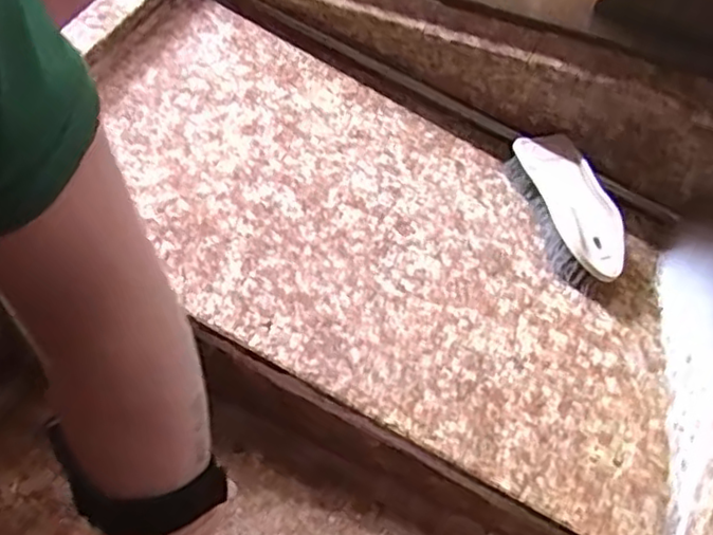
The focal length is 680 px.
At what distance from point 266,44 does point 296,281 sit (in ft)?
0.805

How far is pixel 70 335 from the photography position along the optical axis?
0.284m

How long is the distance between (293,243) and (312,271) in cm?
2.8

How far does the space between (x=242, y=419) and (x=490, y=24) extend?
15.49 inches

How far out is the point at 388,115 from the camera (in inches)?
24.17

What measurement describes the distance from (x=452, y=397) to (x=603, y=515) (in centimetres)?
13.0

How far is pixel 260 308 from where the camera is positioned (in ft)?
1.643

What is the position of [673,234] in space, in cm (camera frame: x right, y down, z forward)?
(27.6, -2.9, 59.3)

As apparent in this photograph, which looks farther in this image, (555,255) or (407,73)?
(407,73)

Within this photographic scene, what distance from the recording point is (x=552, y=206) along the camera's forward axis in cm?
55.7

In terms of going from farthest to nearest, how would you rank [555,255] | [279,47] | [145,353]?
1. [279,47]
2. [555,255]
3. [145,353]

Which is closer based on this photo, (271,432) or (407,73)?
(271,432)

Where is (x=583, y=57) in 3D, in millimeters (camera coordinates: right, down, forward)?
(183, -169, 548)

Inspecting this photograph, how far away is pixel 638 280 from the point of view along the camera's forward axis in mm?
576

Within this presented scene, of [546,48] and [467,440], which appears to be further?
[546,48]

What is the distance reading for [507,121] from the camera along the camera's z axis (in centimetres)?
62.5

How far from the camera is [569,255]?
546 millimetres

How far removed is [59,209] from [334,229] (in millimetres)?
291

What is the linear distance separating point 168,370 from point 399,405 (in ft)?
0.730

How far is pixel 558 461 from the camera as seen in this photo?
19.04 inches

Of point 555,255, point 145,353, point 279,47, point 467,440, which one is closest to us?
point 145,353

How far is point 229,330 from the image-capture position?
1.606ft

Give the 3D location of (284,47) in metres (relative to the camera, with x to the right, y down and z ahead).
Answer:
(-0.067, -0.204, 0.628)
